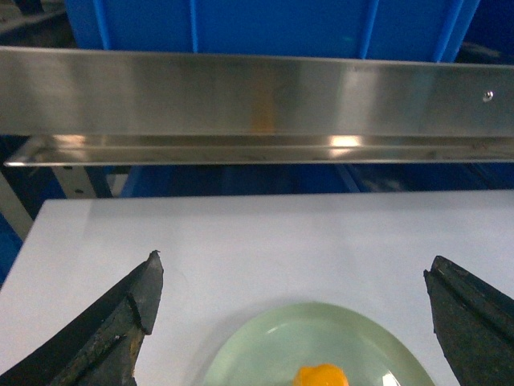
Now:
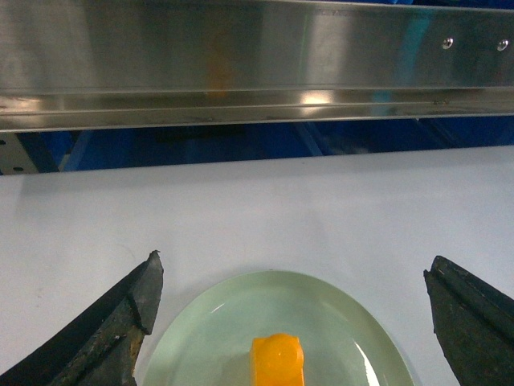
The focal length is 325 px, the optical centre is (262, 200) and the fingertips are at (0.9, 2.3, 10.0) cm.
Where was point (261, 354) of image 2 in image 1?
[308, 383]
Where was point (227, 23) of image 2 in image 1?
[267, 78]
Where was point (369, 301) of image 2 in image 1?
[406, 337]
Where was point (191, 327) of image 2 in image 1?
[238, 353]
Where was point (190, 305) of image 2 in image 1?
[237, 332]
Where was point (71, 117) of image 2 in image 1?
[123, 153]
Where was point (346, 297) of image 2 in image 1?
[384, 331]
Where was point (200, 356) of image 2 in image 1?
[247, 381]
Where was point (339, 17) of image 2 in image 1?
[377, 73]
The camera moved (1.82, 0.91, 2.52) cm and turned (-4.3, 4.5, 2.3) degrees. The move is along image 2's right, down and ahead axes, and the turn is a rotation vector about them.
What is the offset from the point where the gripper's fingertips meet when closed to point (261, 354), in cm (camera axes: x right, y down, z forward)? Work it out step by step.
In image 1: (308, 383)
Lens distortion: small
Without the rotation = (308, 383) rotated by (4.3, -4.5, -2.3) degrees = (287, 349)
Shift in x = 287 − 261 = 26 px
Pixels from centre = 287 − 262 = 25 px
Depth = (focal length × move right − pixels from centre × move ahead) ÷ shift = (325 × 1.82 − 25 × 2.52) ÷ 26 = (591.5 − 63) ÷ 26 = 528.5 ÷ 26 = 20.3 cm
Right of the camera = (x − centre x) × depth ÷ focal length = (261 − 262) × 20.3 ÷ 325 = -0.1 cm
Down from the camera = (y − centre y) × depth ÷ focal length = (354 − 200) × 20.3 ÷ 325 = 9.6 cm
Offset = (right, down, depth) − fingertips = (-0.1, 9.6, 20.3) − (0.9, 2.3, 10.0) = (-1.0, 7.3, 10.3) cm
Is that point where the fingertips would close? no
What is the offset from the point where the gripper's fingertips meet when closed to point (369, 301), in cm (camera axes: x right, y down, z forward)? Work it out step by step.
In image 1: (406, 337)
Lens distortion: small
Without the rotation = (406, 337) rotated by (4.3, -4.5, -2.3) degrees = (378, 300)
Shift in x = 378 − 369 = 9 px, too small to triangulate
Estimated depth ≈ 28.1 cm
Right of the camera = (x − centre x) × depth ÷ focal length = (369 − 262) × 28.1 ÷ 325 = 9.3 cm
Down from the camera = (y − centre y) × depth ÷ focal length = (301 − 200) × 28.1 ÷ 325 = 8.7 cm
Offset = (right, down, depth) − fingertips = (9.3, 8.7, 28.1) − (0.9, 2.3, 10.0) = (8.4, 6.4, 18.1) cm
Is that point where the fingertips would close? no
